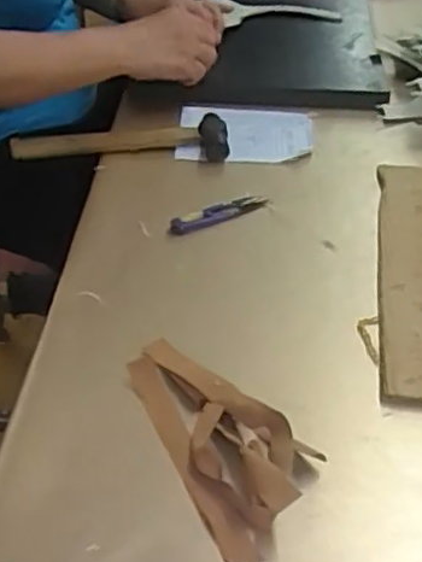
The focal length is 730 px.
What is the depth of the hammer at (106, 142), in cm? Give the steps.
Opposite edges: (9, 141), (228, 140)
Actual size parallel to the image plane: about 22.5 cm
Size in the image = sqrt((228 - 9)^2 + (141 - 140)^2) = 219 px
Depth = focal length * actual size / size in the image = 730 * 22.5 / 219 = 75.0 cm
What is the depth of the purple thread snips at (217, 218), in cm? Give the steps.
Opposite edges: (168, 232), (266, 198)
Actual size parallel to the image plane: about 9.6 cm
Size in the image = sqrt((266 - 168)^2 + (232 - 198)^2) = 104 px
Depth = focal length * actual size / size in the image = 730 * 9.6 / 104 = 67.4 cm
